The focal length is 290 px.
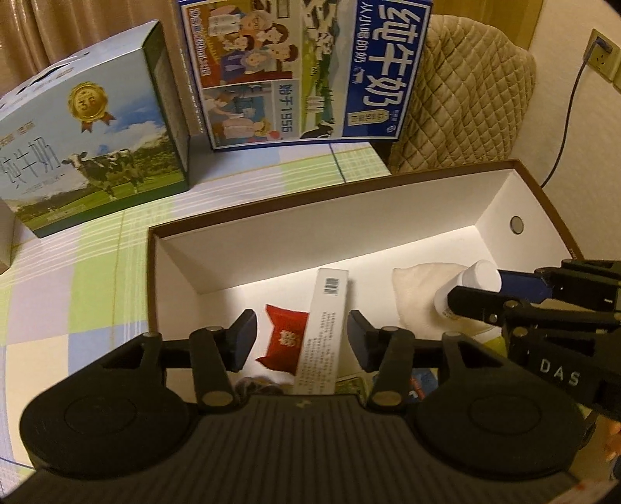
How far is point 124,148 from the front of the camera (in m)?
0.261

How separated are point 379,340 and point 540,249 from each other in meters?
0.243

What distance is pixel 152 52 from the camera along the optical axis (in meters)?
0.208

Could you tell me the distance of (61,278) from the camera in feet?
0.911

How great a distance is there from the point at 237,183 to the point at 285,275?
0.147 metres

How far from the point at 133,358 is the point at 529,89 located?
2.507 ft

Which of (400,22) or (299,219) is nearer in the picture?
(299,219)

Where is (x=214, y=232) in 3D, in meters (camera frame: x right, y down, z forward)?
(-0.063, -0.010, 0.199)

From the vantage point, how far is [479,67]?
14.53 inches

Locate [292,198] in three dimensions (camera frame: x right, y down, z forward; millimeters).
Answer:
(-8, -33, 197)

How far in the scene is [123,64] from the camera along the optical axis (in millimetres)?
186

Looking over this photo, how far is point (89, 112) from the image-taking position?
0.684 feet

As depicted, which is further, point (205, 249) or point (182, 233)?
point (205, 249)

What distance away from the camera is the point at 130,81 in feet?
0.666

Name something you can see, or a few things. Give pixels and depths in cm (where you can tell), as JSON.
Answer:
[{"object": "white cloth", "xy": [419, 295], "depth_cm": 25.2}, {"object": "red packet", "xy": [283, 341], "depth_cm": 23.1}, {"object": "long white carton", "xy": [324, 330]}]

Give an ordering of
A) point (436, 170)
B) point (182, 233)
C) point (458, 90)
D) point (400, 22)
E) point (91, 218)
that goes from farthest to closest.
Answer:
point (458, 90) > point (91, 218) > point (400, 22) > point (436, 170) > point (182, 233)

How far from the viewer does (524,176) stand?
22.2cm

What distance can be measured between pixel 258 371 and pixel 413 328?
0.147 m
